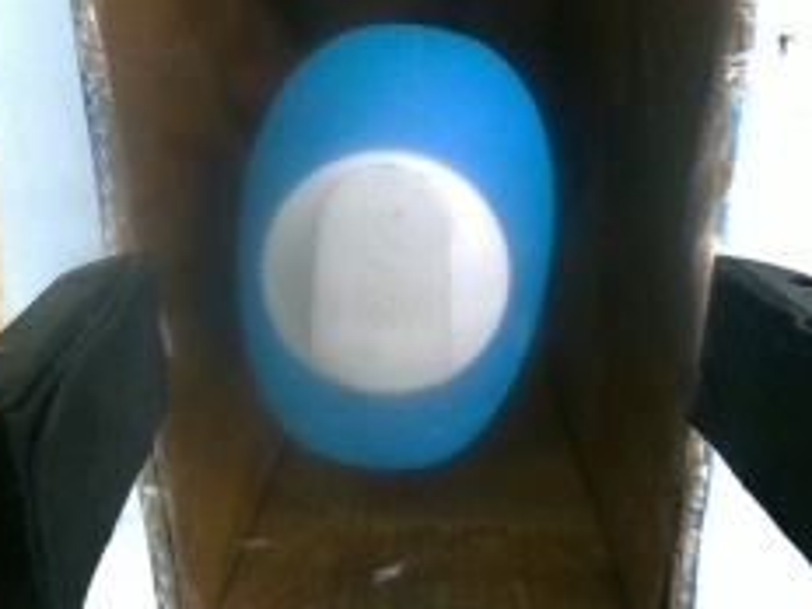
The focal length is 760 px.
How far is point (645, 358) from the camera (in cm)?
14.7
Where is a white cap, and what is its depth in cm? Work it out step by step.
Location: (400, 299)
Endpoints: (264, 273), (505, 273)
Apparent span = 505 - 264 = 241 px
True span ≈ 3.1 cm
Distance = focal length * true span / apparent span = 760 * 3.1 / 241 = 9.8 cm
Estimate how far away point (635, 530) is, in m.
0.152
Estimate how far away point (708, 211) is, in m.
0.120
